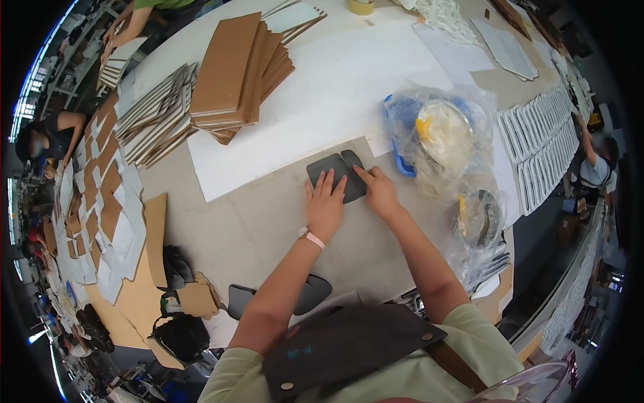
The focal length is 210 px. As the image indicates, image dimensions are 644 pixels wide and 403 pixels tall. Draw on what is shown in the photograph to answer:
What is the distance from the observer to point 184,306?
19.83 inches

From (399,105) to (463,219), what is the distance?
29.6 centimetres

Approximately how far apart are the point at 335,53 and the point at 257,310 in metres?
0.664

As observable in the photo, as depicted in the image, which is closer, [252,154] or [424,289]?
[424,289]

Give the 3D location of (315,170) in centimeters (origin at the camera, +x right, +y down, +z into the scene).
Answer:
(-0.2, -8.9, 50.2)

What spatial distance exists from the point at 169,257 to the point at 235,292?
8.70 inches

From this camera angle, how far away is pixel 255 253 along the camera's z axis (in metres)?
0.520

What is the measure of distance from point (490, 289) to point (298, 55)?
101.6 centimetres

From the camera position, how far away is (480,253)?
408 millimetres

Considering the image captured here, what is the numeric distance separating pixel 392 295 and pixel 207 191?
1.946ft

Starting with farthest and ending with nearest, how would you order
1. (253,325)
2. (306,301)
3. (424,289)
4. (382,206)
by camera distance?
(306,301), (382,206), (424,289), (253,325)

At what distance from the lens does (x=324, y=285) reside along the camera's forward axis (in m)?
0.507

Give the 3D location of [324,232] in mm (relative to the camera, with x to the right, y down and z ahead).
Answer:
(17, 52, 416)

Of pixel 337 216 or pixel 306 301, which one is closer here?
pixel 337 216

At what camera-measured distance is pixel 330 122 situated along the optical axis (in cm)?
50.0

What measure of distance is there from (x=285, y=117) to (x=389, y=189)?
0.321 meters

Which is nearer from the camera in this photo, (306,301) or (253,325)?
(253,325)

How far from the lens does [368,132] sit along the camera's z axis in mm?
496

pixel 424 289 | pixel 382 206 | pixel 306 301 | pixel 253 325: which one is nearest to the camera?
pixel 253 325

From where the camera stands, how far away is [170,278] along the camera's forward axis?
482 millimetres

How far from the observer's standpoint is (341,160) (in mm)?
496

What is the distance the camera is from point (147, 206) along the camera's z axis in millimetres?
526

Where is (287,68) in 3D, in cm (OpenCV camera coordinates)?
(-7.7, -37.2, 46.6)
